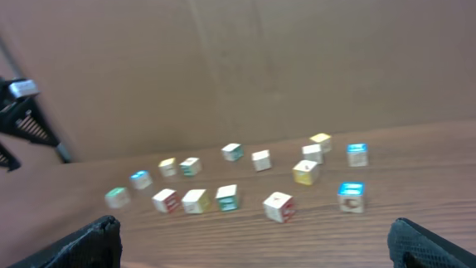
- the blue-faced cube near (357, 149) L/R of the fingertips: right
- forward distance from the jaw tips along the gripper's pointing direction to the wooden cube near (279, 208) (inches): 9.1
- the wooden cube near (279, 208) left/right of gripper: right
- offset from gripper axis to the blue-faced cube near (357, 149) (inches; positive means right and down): [6.5, 6.0]
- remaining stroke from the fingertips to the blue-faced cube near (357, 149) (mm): 347
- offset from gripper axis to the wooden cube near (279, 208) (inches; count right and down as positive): [0.9, 7.3]
